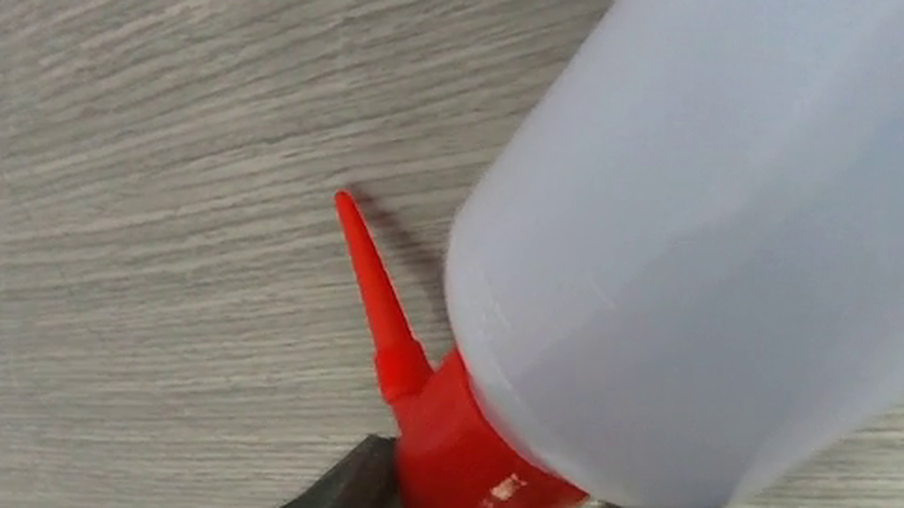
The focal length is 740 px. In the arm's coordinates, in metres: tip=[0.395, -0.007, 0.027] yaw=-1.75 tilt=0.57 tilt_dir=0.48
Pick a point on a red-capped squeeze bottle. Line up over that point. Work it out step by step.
Red-capped squeeze bottle: pixel (471, 492)
Where the gripper would land: (500, 454)
Error right in the image: about 0.007 m (measured parallel to the ground, though from here the point appears left of the landing spot)
Error up in the image: about 0.011 m (measured parallel to the ground, though from here the point appears below the landing spot)
Image right, in the arm's axes = (cos(yaw), sin(yaw)) = (cos(-1.75), sin(-1.75)) = (-0.178, -0.984)
Image up, in the arm's axes = (-sin(yaw), cos(yaw)) = (0.984, -0.178)
Move = error right * image right + error up * image up = 0.007 * (-0.178, -0.984) + 0.011 * (0.984, -0.178) = (0.010, -0.009) m
Goal = tip + move = (0.395, -0.007) + (0.010, -0.009) = (0.405, -0.016) m
Distance to move = sqrt(0.010^2 + (-0.009)^2) = 0.013 m
Already lined up (within 0.02 m)? 0.013 < 0.02, so yes
